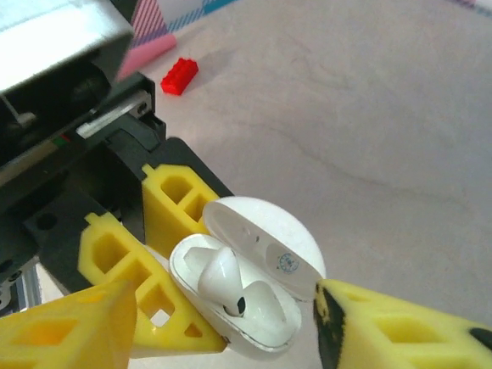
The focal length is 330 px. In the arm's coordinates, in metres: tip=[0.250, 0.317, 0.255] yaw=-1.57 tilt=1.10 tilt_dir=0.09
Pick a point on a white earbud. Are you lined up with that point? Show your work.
White earbud: at (220, 281)
Spot straight below the gripper: (228, 303)
Error right in the image ≈ -0.002 m
Error up in the image ≈ 0.005 m
Image right, in the arm's axes = (cos(yaw), sin(yaw)) = (cos(-1.57), sin(-1.57)) = (0.001, -1.000)
Image up, in the arm's axes = (-sin(yaw), cos(yaw)) = (1.000, 0.001)
Move = error right × image right + error up × image up = -0.002 × (0.001, -1.000) + 0.005 × (1.000, 0.001) = (0.005, 0.002) m
Target = tip + move = (0.250, 0.317) + (0.005, 0.002) = (0.255, 0.319) m
Distance to move = √(0.005² + 0.002²) = 0.005 m
Lined up (within 0.02 m)? 0.005 < 0.02, so yes
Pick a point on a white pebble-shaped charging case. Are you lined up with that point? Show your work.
White pebble-shaped charging case: at (278, 254)
Spot straight below the gripper: (228, 303)
Error right in the image ≈ 0.016 m
Error up in the image ≈ 0.014 m
Image right, in the arm's axes = (cos(yaw), sin(yaw)) = (cos(-1.57), sin(-1.57)) = (0.001, -1.000)
Image up, in the arm's axes = (-sin(yaw), cos(yaw)) = (1.000, 0.001)
Move = error right × image right + error up × image up = 0.016 × (0.001, -1.000) + 0.014 × (1.000, 0.001) = (0.014, -0.016) m
Target = tip + move = (0.250, 0.317) + (0.014, -0.016) = (0.264, 0.301) m
Distance to move = √(0.014² + (-0.016)²) = 0.021 m
Lined up (within 0.02 m)? 0.021 ≥ 0.02, so no
